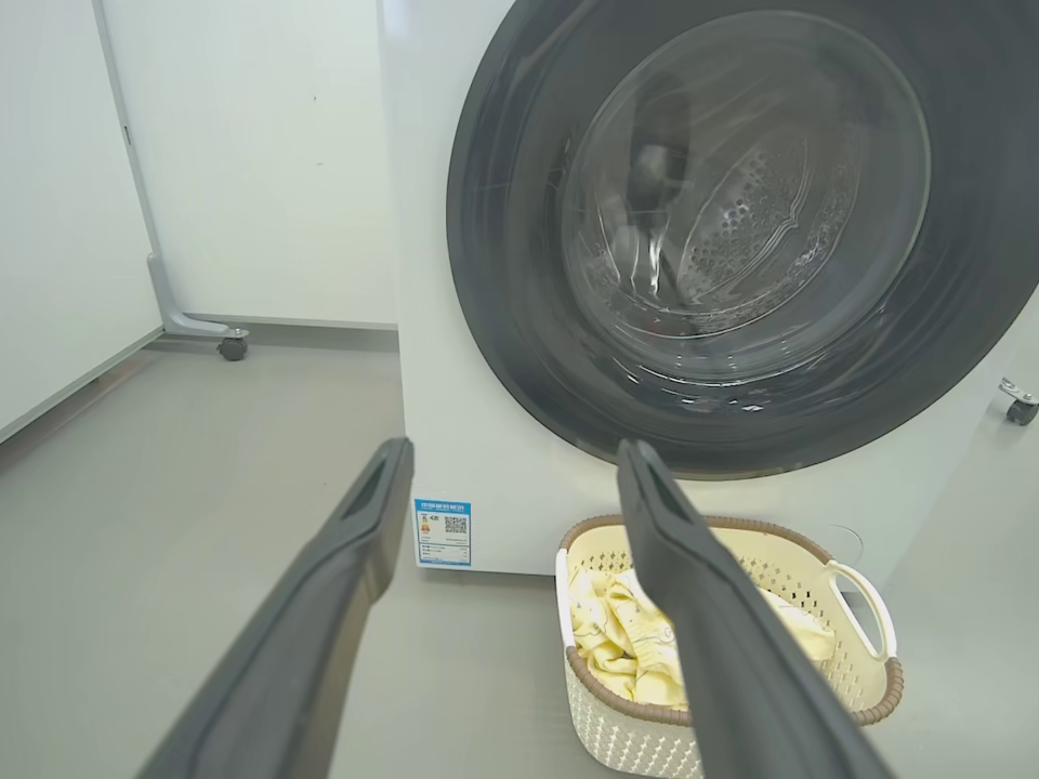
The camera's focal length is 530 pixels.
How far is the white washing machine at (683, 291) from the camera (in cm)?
43.6
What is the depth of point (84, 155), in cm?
95.4
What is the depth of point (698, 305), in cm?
53.4
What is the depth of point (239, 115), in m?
1.03
